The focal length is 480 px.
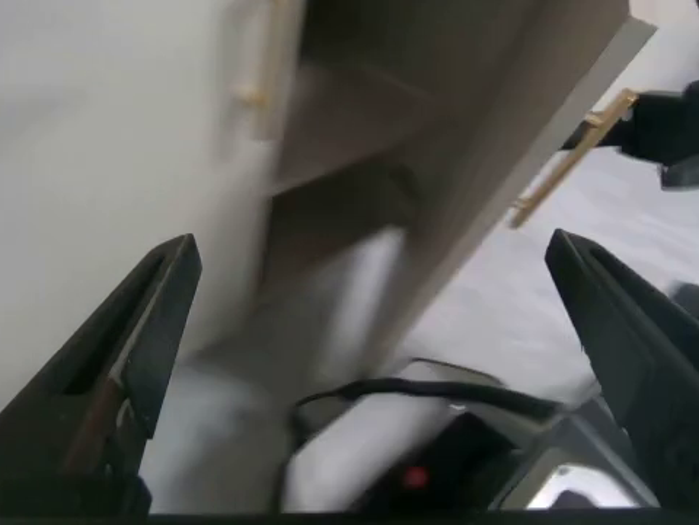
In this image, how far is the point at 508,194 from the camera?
14.09 inches

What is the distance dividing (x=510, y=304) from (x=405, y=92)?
567 mm

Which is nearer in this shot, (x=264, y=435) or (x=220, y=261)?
(x=220, y=261)

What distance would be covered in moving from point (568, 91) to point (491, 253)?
0.850m

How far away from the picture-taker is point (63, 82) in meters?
0.263

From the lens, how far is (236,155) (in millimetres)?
431

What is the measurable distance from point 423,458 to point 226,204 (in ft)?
1.308

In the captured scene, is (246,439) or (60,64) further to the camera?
(246,439)

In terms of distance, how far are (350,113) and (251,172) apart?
252 millimetres

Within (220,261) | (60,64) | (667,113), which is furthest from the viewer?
(220,261)

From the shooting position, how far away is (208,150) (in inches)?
15.65

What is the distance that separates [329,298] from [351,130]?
39.7cm

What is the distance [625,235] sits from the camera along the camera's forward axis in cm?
132.5

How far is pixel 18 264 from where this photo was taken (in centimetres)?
34.6

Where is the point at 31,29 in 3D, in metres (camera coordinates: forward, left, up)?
(0.231, 0.157, 0.115)

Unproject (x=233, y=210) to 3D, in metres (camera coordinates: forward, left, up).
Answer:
(0.501, 0.122, 0.055)

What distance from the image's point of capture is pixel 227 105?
0.372 m

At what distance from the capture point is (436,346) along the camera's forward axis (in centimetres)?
96.6

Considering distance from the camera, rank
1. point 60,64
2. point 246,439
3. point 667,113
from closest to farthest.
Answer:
point 60,64 → point 667,113 → point 246,439

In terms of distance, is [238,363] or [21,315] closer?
[21,315]

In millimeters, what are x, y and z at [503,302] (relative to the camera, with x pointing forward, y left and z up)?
(1068, -346, -89)

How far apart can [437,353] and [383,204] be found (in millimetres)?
319

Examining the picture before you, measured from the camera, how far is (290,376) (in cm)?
85.8
